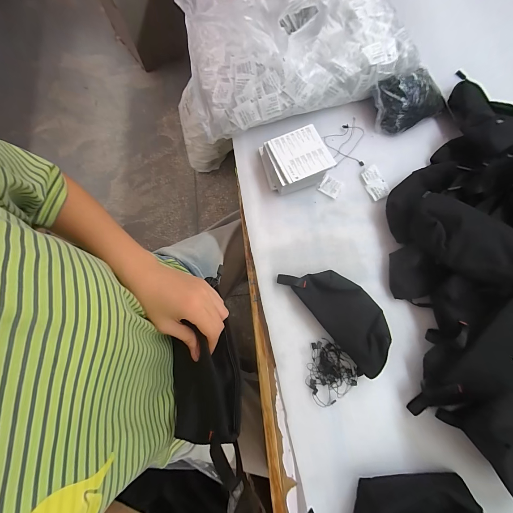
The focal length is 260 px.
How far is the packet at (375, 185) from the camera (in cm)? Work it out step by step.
Edges: (365, 166), (384, 198)
Actual size ≈ 7.6 cm
Apparent size = √((384 - 365)² + (198 - 166)²) = 37 px
Depth = focal length × actual size / apparent size = 260 × 7.6 / 37 = 53.4 cm
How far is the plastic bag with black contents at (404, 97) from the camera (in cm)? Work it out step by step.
Edges: (375, 126), (441, 93)
Actual size ≈ 15.4 cm
Apparent size = √((441 - 375)² + (126 - 93)²) = 74 px
Depth = focal length × actual size / apparent size = 260 × 15.4 / 74 = 54.1 cm
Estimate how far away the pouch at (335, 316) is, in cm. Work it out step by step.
Edges: (280, 274), (374, 378)
Actual size ≈ 24.0 cm
Apparent size = √((374 - 280)² + (378 - 274)²) = 140 px
Depth = focal length × actual size / apparent size = 260 × 24.0 / 140 = 44.6 cm
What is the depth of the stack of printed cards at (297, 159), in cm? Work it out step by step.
Edges: (265, 173), (327, 148)
Actual size ≈ 13.2 cm
Apparent size = √((327 - 265)² + (173 - 148)²) = 67 px
Depth = focal length × actual size / apparent size = 260 × 13.2 / 67 = 51.2 cm
